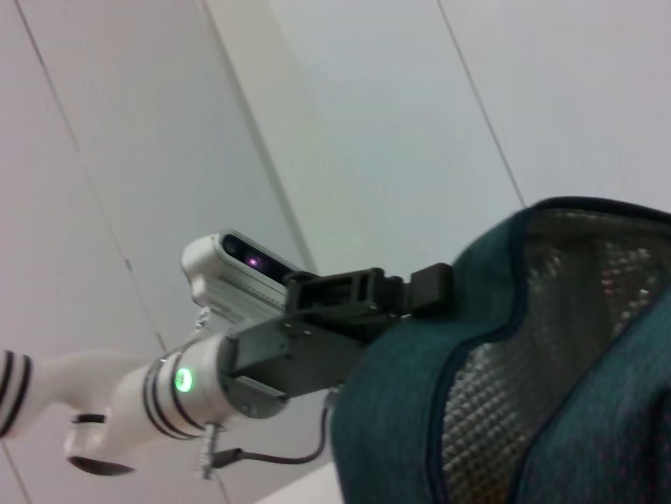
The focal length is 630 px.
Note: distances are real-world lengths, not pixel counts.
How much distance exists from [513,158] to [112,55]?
0.994 m

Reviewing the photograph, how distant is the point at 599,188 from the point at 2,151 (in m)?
1.148

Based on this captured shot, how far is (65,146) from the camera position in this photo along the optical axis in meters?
1.277

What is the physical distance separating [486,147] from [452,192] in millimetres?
91

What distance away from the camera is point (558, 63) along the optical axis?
50.5cm

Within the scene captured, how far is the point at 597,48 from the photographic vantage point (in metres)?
0.468

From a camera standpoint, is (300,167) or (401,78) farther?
(300,167)

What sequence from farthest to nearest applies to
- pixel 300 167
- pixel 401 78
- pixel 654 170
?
pixel 300 167, pixel 401 78, pixel 654 170

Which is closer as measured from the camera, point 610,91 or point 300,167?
point 610,91

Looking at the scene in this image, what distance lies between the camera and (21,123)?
125.9 cm

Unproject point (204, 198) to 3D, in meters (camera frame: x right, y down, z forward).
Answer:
(-0.287, -0.115, 1.327)

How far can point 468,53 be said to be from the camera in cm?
59.4

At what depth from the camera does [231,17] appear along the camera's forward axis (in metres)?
1.123

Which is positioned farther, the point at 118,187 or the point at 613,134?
the point at 118,187

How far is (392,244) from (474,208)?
216 millimetres

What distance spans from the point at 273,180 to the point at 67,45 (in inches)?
19.14

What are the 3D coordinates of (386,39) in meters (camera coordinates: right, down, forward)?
(0.049, -0.238, 0.706)

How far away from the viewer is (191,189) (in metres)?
1.323

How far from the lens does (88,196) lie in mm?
1285

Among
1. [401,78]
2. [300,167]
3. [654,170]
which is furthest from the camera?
[300,167]

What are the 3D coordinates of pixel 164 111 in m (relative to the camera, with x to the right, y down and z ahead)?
(-0.367, -0.293, 1.315)

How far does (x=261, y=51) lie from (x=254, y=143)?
0.316 m

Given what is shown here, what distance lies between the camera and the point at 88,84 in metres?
1.289
